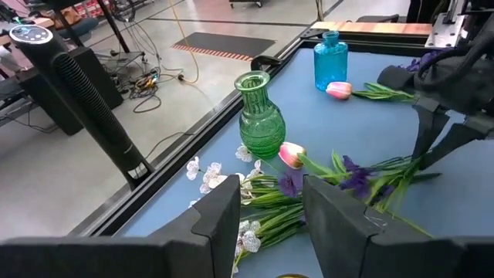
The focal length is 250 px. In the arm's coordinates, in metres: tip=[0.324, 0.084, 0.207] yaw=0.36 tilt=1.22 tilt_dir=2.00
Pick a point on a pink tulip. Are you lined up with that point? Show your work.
Pink tulip: pixel (290, 149)
Where the gripper would land if lowered straight down: below the image
Offset right in the image ≈ 0.020 m
Offset up in the image ≈ 0.206 m
Image right, in the arm's axes = (cos(yaw), sin(yaw)) = (cos(0.36), sin(0.36)) = (0.936, 0.352)
Image up, in the arm's axes = (-sin(yaw), cos(yaw)) = (-0.352, 0.936)
Move = offset right · image right + offset up · image up = 0.020 · (0.936, 0.352) + 0.206 · (-0.352, 0.936) = (-0.054, 0.200) m
Target = tip + move = (0.324, 0.084) + (-0.054, 0.200) = (0.270, 0.284) m
Length of the move = √((-0.054)² + 0.200²) = 0.207 m
Lined up (within 0.02 m)? 0.207 ≥ 0.02, so no
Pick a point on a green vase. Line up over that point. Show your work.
Green vase: pixel (263, 128)
Where the gripper would land if lowered straight down: below the image
Offset right in the image ≈ -0.015 m
Offset up in the image ≈ 0.224 m
Image right, in the arm's axes = (cos(yaw), sin(yaw)) = (cos(0.36), sin(0.36)) = (0.936, 0.352)
Image up, in the arm's axes = (-sin(yaw), cos(yaw)) = (-0.352, 0.936)
Move = offset right · image right + offset up · image up = -0.015 · (0.936, 0.352) + 0.224 · (-0.352, 0.936) = (-0.093, 0.204) m
Target = tip + move = (0.324, 0.084) + (-0.093, 0.204) = (0.231, 0.288) m
Length of the move = √((-0.093)² + 0.204²) = 0.224 m
Lined up before moving (within 0.02 m)? 0.224 ≥ 0.02, so no
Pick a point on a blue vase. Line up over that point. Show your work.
Blue vase: pixel (329, 49)
Where the gripper would land if lowered straight down: below the image
Offset right in the image ≈ 0.123 m
Offset up in the image ≈ 0.400 m
Image right, in the arm's axes = (cos(yaw), sin(yaw)) = (cos(0.36), sin(0.36)) = (0.936, 0.352)
Image up, in the arm's axes = (-sin(yaw), cos(yaw)) = (-0.352, 0.936)
Move = offset right · image right + offset up · image up = 0.123 · (0.936, 0.352) + 0.400 · (-0.352, 0.936) = (-0.026, 0.418) m
Target = tip + move = (0.324, 0.084) + (-0.026, 0.418) = (0.298, 0.502) m
Length of the move = √((-0.026)² + 0.418²) = 0.419 m
Lined up before moving (within 0.02 m)? 0.419 ≥ 0.02, so no
